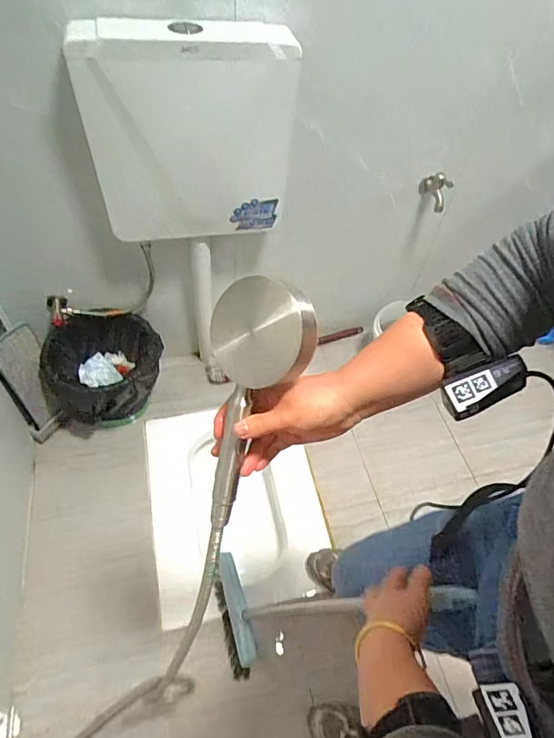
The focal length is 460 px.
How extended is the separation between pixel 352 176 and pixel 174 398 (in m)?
0.754

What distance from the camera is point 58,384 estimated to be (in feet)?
3.422

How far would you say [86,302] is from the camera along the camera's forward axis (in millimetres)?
1185

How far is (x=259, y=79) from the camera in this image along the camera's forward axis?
804 mm

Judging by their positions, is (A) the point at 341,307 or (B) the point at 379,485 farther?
(A) the point at 341,307

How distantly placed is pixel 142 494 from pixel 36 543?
24.7 centimetres

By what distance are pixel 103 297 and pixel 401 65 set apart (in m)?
0.858

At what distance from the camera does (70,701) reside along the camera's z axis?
2.948ft

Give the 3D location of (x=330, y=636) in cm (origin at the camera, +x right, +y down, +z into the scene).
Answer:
(11.6, 58.0, 99.5)

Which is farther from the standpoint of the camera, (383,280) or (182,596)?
(383,280)

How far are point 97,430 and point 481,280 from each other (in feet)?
3.629

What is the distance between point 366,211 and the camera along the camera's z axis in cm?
114.4

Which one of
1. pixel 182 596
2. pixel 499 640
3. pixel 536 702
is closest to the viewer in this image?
pixel 536 702

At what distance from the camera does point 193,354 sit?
139.6cm

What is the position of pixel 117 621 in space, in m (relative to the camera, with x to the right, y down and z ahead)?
(-0.341, 0.543, 0.999)

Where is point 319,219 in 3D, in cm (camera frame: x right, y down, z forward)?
(10.8, -37.4, 113.9)

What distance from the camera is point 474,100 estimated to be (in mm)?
1034

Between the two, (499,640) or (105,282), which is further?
(105,282)

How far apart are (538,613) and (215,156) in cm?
96.1

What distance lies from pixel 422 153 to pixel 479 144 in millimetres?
176

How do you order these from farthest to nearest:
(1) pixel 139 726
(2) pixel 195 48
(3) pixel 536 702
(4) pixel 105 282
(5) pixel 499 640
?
(4) pixel 105 282 > (1) pixel 139 726 > (2) pixel 195 48 > (5) pixel 499 640 > (3) pixel 536 702

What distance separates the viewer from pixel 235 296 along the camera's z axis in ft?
1.354

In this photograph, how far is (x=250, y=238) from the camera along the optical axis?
110.7 centimetres
